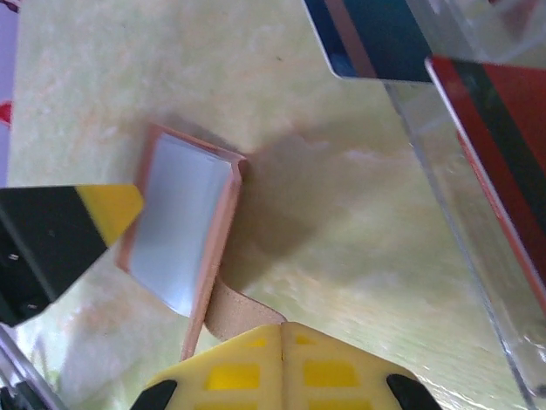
1. Straight-line distance, pixel [358, 173] to pixel [75, 310] in metres? Format: JSON
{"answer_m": 0.312}
2. Looking at this photo, what's the depth of pixel [249, 76] in metres? Format: JSON
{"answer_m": 0.192}
3. What is the depth value of pixel [358, 173] in metres? Format: JSON
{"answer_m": 0.149}
4. Okay, pixel [104, 87] versus pixel [169, 269]: which one's closer to the camera? Format: JSON
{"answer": "pixel [169, 269]"}
5. Depth reading at pixel [170, 220] in metres? Format: JSON
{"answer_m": 0.223}
6. If I'm looking through this camera, how far away is pixel [75, 310] in metres? Format: JSON
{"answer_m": 0.326}
7. How far off is pixel [24, 61] from whoever took this picture in metres? Format: JSON
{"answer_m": 0.449}
